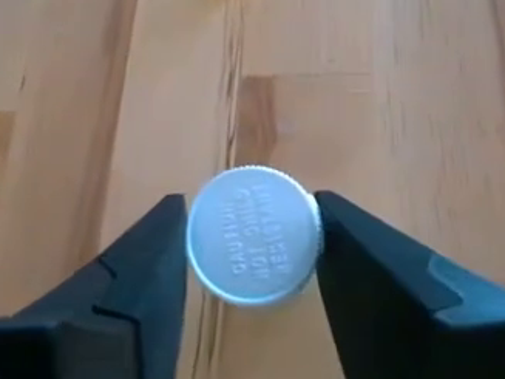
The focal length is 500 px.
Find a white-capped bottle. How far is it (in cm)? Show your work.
Position in the image: (255, 237)
Opposite edges: (254, 166), (254, 305)
Size in the image = 305 − 166 = 139 px
True size ≈ 2.6 cm
Distance from the camera = focal length × true size / size in the image = 500 × 2.6 / 139 = 9.4 cm
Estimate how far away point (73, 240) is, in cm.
17.1
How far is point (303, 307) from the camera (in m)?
0.146
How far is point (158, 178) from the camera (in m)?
0.171
